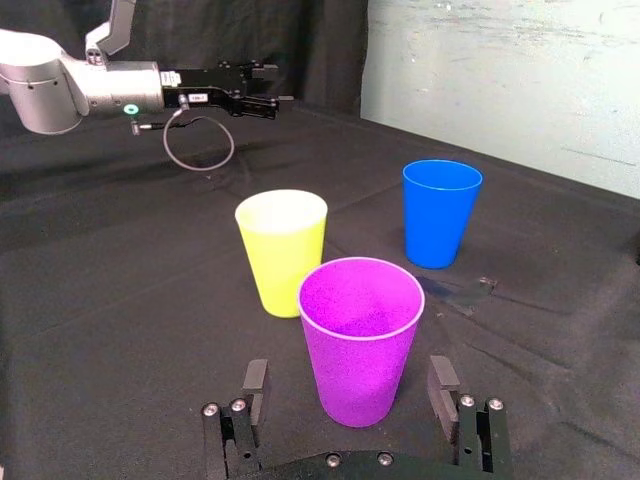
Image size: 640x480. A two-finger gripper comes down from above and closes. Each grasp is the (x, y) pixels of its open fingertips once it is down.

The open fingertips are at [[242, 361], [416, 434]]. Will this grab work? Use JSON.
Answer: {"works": false, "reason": "slips"}

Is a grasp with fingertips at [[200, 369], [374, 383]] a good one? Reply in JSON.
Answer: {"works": false, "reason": "finger_hits_object"}

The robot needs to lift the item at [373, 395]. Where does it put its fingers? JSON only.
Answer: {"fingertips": [[279, 330], [438, 339]]}

